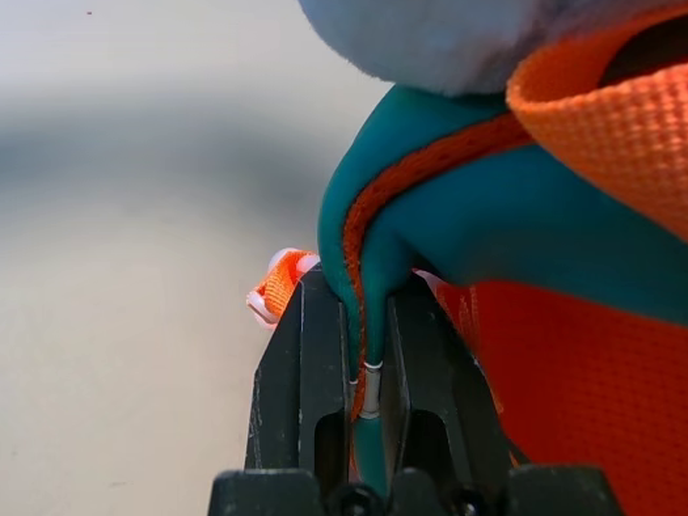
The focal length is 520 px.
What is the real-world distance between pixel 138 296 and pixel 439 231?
0.23 m

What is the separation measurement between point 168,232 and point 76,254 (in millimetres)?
55

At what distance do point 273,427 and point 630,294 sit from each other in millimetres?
65

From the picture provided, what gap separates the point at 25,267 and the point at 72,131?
128 mm

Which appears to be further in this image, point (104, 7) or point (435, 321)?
point (104, 7)

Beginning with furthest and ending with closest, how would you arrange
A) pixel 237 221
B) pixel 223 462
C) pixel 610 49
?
pixel 237 221 → pixel 223 462 → pixel 610 49

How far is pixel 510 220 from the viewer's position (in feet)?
0.30

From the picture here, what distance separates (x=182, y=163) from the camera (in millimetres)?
364

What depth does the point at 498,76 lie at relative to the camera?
3.32 inches

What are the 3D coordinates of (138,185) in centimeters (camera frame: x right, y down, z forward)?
(-13.8, -4.9, 33.7)

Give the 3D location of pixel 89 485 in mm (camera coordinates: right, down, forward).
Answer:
(-107, 96, 212)

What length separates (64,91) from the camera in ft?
1.25

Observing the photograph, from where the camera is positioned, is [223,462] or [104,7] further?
[104,7]

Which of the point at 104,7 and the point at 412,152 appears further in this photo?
the point at 104,7

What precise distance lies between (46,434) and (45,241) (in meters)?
0.12

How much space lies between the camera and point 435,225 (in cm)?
10.0

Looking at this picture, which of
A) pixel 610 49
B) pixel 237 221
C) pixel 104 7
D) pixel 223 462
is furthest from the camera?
pixel 104 7

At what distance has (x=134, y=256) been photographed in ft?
0.98

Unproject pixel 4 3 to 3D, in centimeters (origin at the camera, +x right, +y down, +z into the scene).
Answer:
(-30.4, -22.9, 44.0)

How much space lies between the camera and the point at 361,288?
0.359 feet

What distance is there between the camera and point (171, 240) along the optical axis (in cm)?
31.4

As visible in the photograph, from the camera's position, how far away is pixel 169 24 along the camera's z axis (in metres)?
0.49

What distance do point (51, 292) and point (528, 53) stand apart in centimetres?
26.7
